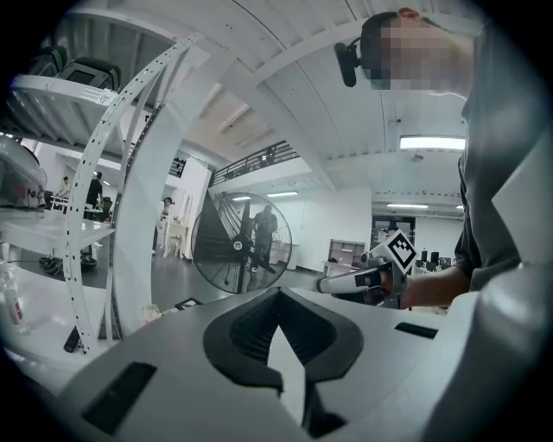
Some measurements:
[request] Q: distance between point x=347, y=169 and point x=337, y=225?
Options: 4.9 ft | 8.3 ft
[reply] 4.9 ft
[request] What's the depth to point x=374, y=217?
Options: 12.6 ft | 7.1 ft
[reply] 12.6 ft
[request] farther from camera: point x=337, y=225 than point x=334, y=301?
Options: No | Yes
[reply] Yes
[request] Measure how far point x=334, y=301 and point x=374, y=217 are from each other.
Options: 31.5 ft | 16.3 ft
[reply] 16.3 ft
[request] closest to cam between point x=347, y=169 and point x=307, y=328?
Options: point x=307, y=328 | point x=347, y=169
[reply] point x=307, y=328
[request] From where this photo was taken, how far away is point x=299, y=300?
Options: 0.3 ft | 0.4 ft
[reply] 0.3 ft
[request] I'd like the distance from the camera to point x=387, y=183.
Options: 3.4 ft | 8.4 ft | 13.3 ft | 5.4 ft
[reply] 8.4 ft
